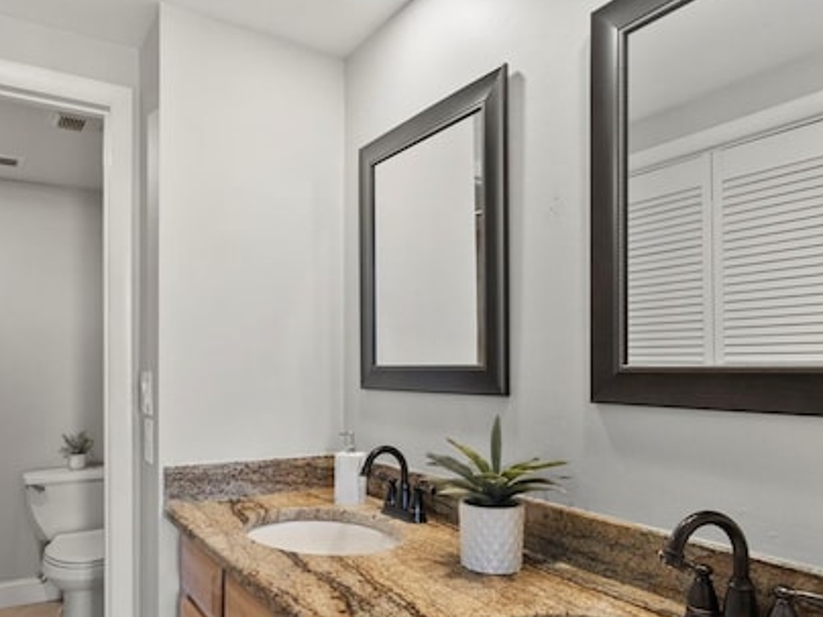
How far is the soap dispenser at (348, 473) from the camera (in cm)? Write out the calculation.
Edge pixels: (350, 432), (349, 507)
Physical size ≈ 20.5 cm
Apparent size = √((350 - 349)² + (507 - 432)²) = 75 px
Focal length ≈ 620 px
Depth = focal length × physical size / apparent size = 620 × 20.5 / 75 = 169.5 cm
